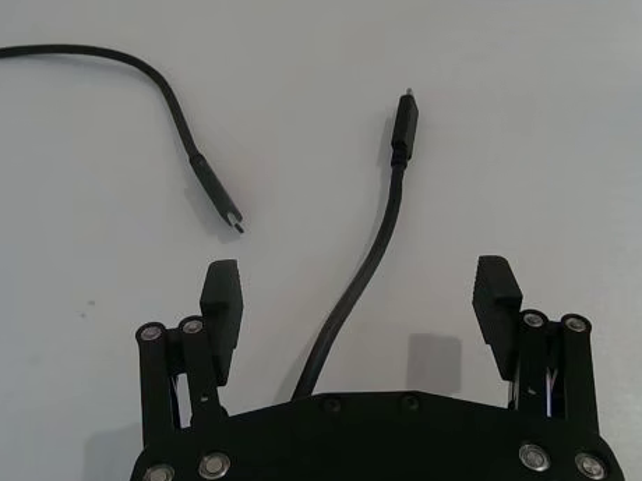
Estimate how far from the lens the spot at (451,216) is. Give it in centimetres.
21.7 cm
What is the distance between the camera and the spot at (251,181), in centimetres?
24.0 cm
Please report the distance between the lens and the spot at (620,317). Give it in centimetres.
18.7 cm
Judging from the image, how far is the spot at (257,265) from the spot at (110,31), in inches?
7.3 in
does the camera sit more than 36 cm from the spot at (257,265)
nope
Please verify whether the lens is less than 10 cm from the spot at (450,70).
nope
